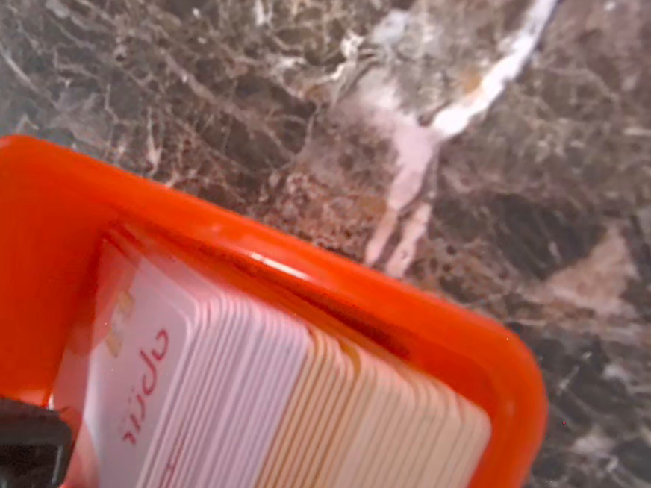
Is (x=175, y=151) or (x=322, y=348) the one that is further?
(x=175, y=151)

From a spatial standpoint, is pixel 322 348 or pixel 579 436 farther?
pixel 579 436

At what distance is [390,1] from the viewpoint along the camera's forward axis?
0.114 metres

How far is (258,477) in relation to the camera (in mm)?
68

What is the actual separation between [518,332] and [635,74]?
0.048m

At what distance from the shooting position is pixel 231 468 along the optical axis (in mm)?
68

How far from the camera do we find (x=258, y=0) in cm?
11.5

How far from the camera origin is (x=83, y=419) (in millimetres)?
89

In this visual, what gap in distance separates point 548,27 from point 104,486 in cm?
11.4

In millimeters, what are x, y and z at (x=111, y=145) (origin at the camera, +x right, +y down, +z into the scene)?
(-53, -23, 117)

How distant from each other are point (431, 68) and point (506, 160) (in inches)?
0.90

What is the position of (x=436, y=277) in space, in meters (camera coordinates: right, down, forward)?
(0.021, 0.007, 0.112)

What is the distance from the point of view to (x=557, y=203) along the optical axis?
11.1 cm

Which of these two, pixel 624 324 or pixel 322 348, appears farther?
pixel 624 324

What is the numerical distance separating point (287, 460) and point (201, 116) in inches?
3.04

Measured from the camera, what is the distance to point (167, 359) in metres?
0.072

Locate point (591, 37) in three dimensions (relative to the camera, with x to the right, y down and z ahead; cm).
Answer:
(4.7, -3.5, 11.1)

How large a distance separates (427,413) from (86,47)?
109 mm

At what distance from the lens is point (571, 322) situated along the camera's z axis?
0.110 meters

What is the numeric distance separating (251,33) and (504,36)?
51 millimetres

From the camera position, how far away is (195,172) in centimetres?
11.6
